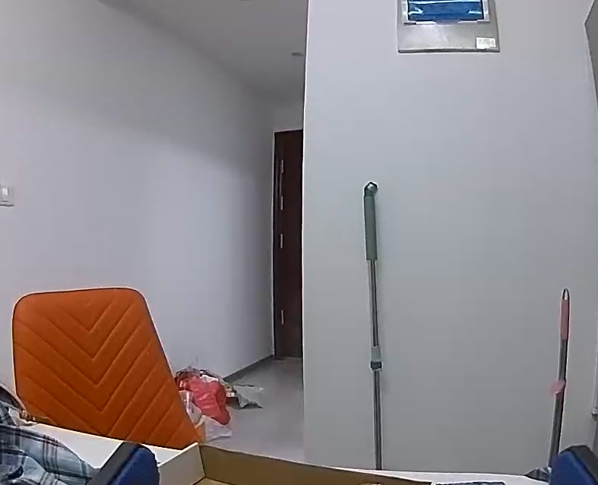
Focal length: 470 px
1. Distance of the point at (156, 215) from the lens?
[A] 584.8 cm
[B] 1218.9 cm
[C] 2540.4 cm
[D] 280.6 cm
D
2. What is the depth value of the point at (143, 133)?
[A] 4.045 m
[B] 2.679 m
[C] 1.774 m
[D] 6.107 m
B
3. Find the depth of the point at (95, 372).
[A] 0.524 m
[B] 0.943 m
B
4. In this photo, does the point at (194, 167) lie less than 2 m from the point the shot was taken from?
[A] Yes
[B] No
B
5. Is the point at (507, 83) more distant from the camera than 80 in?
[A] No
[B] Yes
A
